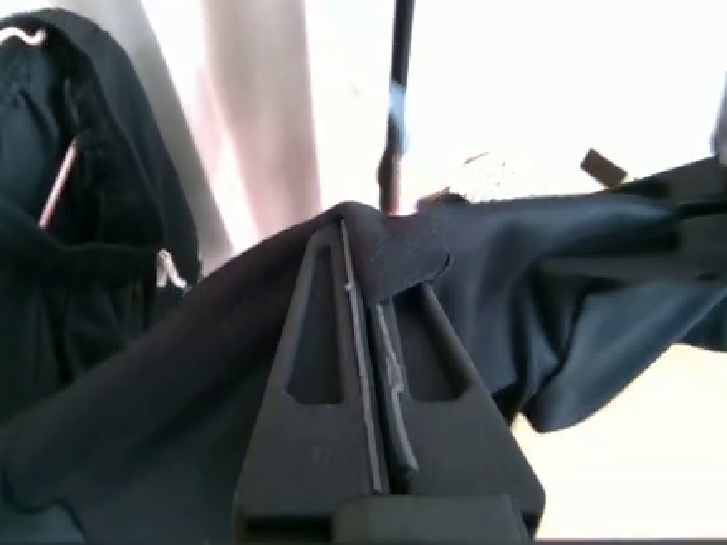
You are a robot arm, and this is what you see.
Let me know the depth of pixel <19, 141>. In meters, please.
0.361 meters.
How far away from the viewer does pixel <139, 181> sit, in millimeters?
418 millimeters.
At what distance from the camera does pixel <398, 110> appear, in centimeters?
56.2 centimeters.
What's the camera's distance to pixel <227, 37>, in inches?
22.3 inches.
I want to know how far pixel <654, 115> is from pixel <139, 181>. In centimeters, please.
141.5 centimeters.
